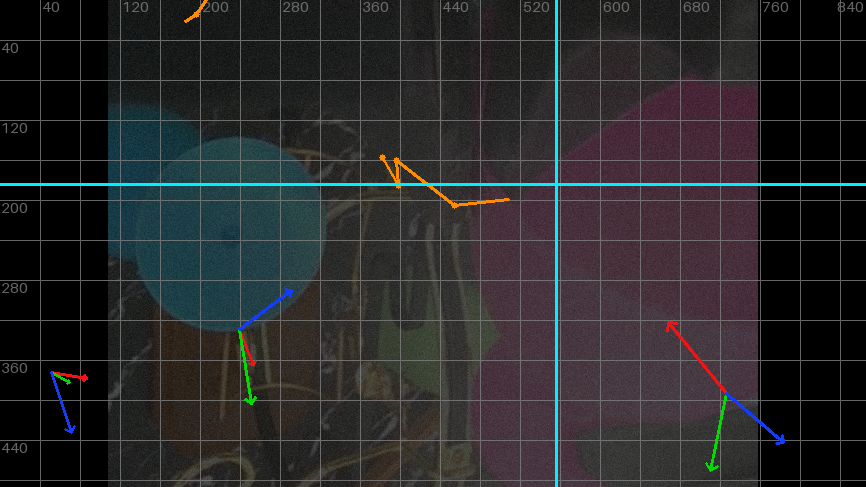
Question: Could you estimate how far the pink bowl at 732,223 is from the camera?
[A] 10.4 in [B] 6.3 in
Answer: [B]

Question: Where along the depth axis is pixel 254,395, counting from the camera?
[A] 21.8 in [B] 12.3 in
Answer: [A]

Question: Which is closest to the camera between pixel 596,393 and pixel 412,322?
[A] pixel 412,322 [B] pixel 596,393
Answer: [B]

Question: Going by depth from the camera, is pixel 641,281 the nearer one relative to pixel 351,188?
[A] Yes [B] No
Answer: [A]

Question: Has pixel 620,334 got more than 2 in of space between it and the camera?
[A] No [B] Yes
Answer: [B]

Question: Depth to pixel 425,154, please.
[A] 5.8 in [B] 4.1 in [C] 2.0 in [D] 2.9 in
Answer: [B]

